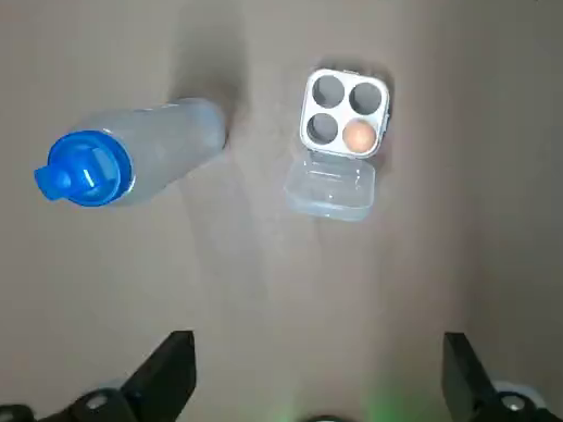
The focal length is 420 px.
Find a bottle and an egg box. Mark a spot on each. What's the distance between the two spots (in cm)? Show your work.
Bottle: at (119, 157), depth ≈ 34.7 cm
Egg box: at (346, 103), depth ≈ 53.3 cm
Difference across the image ≈ 20.8 cm
Depth difference = 53.3 - 34.7 = 18.6 cm
Total distance = √(difference across the image² + depth difference²) = √(20.8² + 18.6²) = 27.9 cm
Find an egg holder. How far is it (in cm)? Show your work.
Location: (332, 182)
Edge pixels: (300, 136), (375, 153)
Apparent size = √((375 - 300)² + (153 - 136)²) = 77 px
True size ≈ 9.9 cm
Depth = focal length × true size / apparent size = 420 × 9.9 / 77 = 54.0 cm
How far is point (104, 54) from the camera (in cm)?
55.0
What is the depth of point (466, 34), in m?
0.529
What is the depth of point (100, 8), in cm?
53.3
